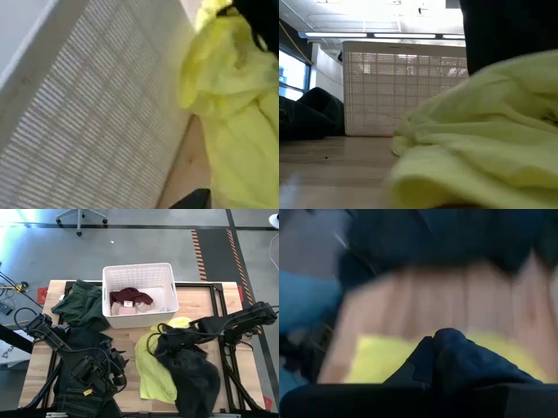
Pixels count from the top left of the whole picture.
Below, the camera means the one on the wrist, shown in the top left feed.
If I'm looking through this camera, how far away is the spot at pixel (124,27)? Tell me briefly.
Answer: The spot at pixel (124,27) lies at roughly 35.7 cm from the camera.
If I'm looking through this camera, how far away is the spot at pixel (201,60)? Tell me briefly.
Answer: The spot at pixel (201,60) lies at roughly 41.3 cm from the camera.
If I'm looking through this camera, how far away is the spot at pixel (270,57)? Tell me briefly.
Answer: The spot at pixel (270,57) lies at roughly 39.6 cm from the camera.
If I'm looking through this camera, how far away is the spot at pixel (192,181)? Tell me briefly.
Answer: The spot at pixel (192,181) lies at roughly 41.3 cm from the camera.
